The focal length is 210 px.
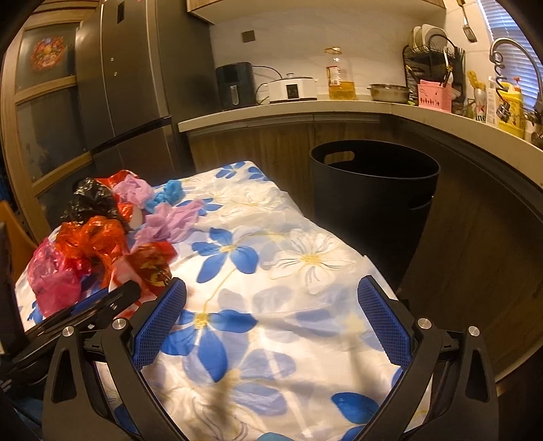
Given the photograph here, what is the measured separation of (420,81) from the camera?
1.873 feet

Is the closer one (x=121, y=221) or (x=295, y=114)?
(x=121, y=221)

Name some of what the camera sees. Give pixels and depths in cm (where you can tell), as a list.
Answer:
- kitchen counter (339, 106): 72.1 cm
- dark fridge (126, 85): 67.2 cm
- snack bag (153, 265)
- black trash bin (373, 193): 22.9 cm

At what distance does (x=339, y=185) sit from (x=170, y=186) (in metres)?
0.306

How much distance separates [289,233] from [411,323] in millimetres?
212

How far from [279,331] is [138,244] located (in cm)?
21.7

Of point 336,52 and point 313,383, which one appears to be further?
point 336,52

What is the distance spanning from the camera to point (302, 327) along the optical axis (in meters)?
0.159

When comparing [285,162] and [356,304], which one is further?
[285,162]

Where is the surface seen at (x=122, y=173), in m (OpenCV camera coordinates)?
(-0.316, -0.104, 0.361)

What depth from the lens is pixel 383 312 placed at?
8.2cm

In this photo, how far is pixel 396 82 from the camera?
0.984 metres

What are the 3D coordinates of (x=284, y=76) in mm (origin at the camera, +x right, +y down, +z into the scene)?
(94, -951, 1133)

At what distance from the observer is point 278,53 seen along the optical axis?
1.050 meters

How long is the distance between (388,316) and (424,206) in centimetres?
23.8

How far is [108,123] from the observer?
2.620 ft

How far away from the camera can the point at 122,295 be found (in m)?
0.125

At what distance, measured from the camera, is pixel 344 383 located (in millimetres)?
119
